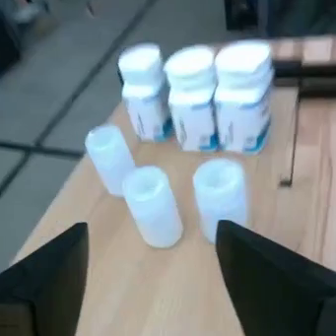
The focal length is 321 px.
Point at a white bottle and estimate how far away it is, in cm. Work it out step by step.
Location: (243, 103)
Edge pixels: (240, 151), (246, 41)
Size in pixels = √((246 - 240)² + (151 - 41)²) = 110 px
True size ≈ 9.0 cm
Depth = focal length · true size / size in pixels = 321 · 9.0 / 110 = 26.3 cm
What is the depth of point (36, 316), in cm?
6.1
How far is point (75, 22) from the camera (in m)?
3.719
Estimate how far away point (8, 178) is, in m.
2.129
